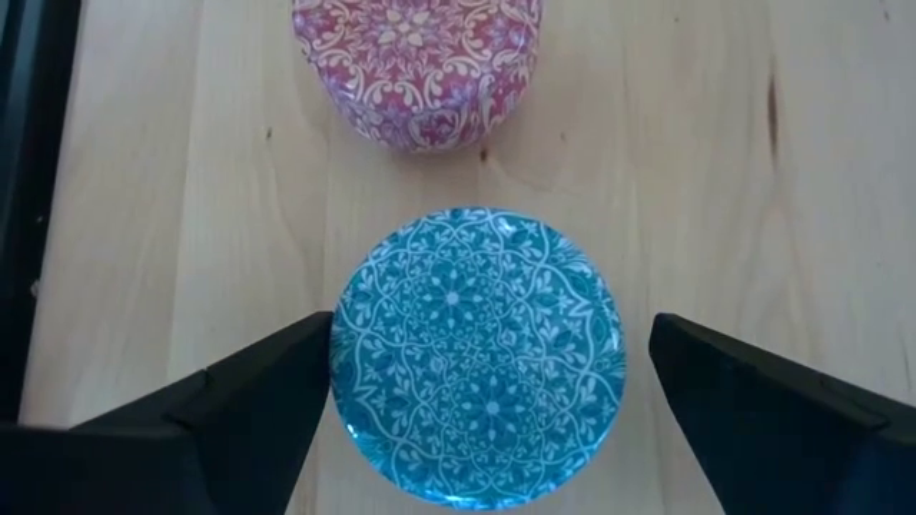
(1) In the wrist view, how should the gripper be shifted to sit in line with the pink squat holder at (x=418, y=65)? Measure in metres.
Solution: left by 0.019 m and up by 0.059 m
(2) Estimate the left/right move needed to align the gripper with the light blue squat holder at (x=480, y=359). Measure in metres.
Solution: left by 0.006 m
(3) What is the remaining forward travel for the fingers to reach the pink squat holder at (x=418, y=65)? Measure in metres.
Solution: about 0.019 m
